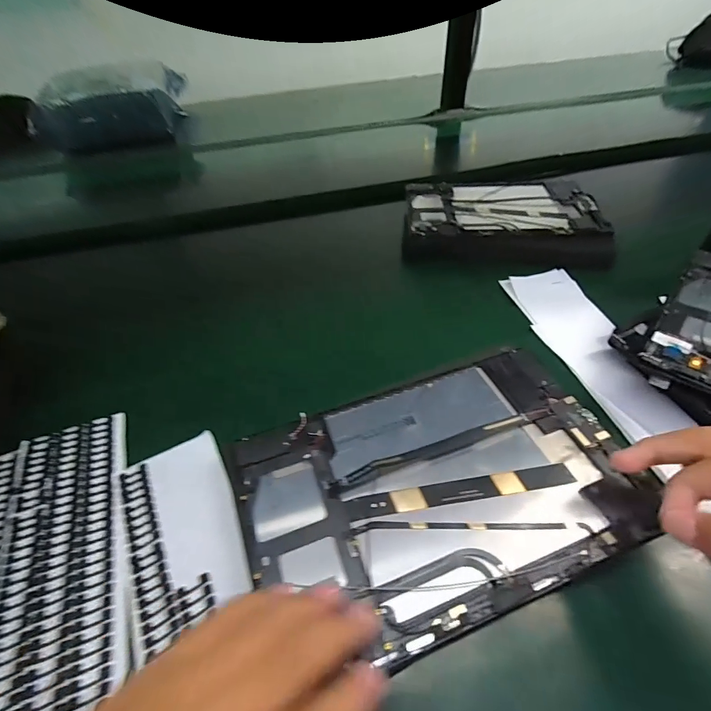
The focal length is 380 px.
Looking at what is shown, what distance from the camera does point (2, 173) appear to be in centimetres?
80.5

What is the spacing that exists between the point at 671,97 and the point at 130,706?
1.685 metres

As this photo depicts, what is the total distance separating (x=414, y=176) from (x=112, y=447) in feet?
2.946

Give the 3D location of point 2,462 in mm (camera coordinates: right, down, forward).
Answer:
(-264, 80, 281)

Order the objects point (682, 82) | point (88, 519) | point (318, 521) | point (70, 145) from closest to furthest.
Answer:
point (318, 521) < point (88, 519) < point (70, 145) < point (682, 82)

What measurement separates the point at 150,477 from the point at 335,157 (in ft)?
2.736

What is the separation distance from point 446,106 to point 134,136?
68.2 cm

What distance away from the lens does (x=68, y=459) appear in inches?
11.01

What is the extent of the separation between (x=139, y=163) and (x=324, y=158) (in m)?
0.413

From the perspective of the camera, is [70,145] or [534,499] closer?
[534,499]

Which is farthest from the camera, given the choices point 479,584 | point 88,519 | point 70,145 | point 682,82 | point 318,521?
point 682,82

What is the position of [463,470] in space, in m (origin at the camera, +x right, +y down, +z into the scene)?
(0.070, 0.074, 0.243)

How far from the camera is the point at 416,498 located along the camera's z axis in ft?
0.761

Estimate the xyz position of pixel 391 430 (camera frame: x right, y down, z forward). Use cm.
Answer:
(2.6, 5.3, 26.5)

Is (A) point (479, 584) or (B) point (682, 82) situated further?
(B) point (682, 82)

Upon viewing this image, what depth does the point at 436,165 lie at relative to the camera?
3.055 ft

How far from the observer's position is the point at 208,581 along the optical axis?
225 millimetres

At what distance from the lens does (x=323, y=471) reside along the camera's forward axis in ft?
0.808

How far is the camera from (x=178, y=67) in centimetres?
184.2

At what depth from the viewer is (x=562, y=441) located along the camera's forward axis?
0.251 m

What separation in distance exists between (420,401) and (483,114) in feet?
2.755

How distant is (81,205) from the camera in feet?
2.704

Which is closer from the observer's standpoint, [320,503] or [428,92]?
[320,503]
